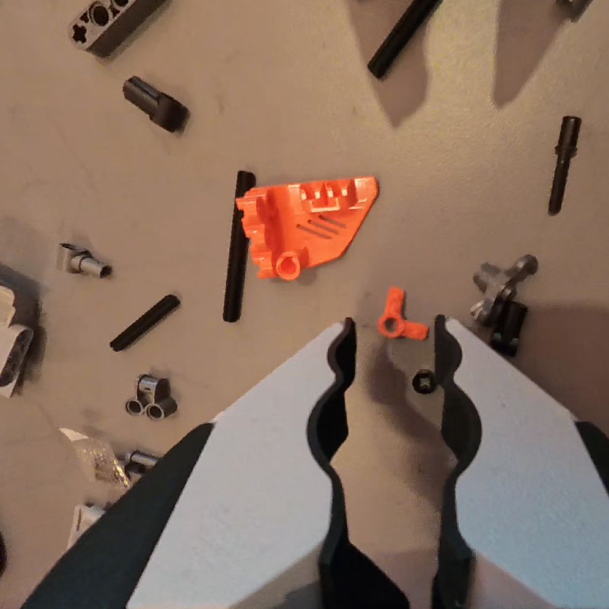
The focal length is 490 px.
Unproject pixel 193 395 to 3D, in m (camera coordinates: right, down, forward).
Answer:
(-0.037, 0.035, 0.184)

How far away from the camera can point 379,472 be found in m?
0.164

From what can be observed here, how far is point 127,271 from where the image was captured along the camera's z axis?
7.23 inches

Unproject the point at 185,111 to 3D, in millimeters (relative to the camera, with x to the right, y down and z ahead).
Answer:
(-31, -54, 165)

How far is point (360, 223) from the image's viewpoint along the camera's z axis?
15.1 centimetres

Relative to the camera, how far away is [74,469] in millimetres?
210

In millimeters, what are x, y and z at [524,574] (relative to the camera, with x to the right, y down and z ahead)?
(30, 36, 57)

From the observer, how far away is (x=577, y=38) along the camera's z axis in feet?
0.408

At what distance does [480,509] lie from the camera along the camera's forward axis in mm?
68

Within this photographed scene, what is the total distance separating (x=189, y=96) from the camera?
0.165 metres

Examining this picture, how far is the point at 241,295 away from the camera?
169 mm

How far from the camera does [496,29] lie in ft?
0.430
